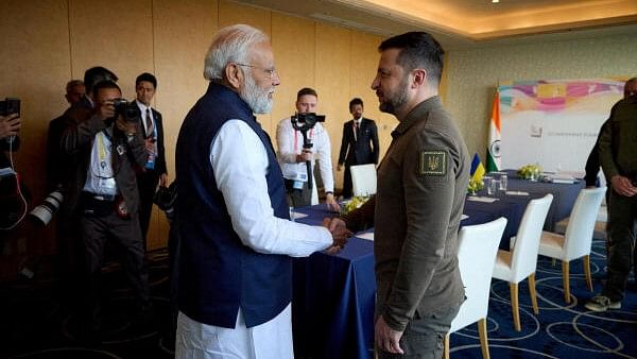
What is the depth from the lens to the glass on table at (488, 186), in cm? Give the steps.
Edge pixels: (488, 175), (489, 195)
Actual span parallel to the image plane: about 18.8 cm
Span in pixels = sqrt((489 - 488)^2 + (195 - 175)^2) = 20 px
Focal length: about 440 px
Distance from the camera = focal length * actual span / span in pixels = 440 * 18.8 / 20 = 413.6 cm
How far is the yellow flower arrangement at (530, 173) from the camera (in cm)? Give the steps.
Edge pixels: (517, 171), (541, 171)
Actual span parallel to the image plane: about 27.2 cm
Span in pixels = 541 - 517 = 24 px
Distance from the camera = focal length * actual span / span in pixels = 440 * 27.2 / 24 = 498.7 cm
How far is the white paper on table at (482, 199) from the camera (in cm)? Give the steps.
Edge pixels: (467, 197), (497, 200)
Actual span parallel to the image plane: about 26.1 cm
Span in pixels = sqrt((497 - 467)^2 + (200 - 197)^2) = 30 px
Distance from the camera = focal length * actual span / span in pixels = 440 * 26.1 / 30 = 382.8 cm
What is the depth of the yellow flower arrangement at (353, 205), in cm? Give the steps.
Edge pixels: (340, 210), (369, 197)
Actual span parallel to the image plane: about 20.5 cm
Span in pixels = sqrt((369 - 340)^2 + (210 - 197)^2) = 32 px
Distance from the camera = focal length * actual span / span in pixels = 440 * 20.5 / 32 = 281.9 cm
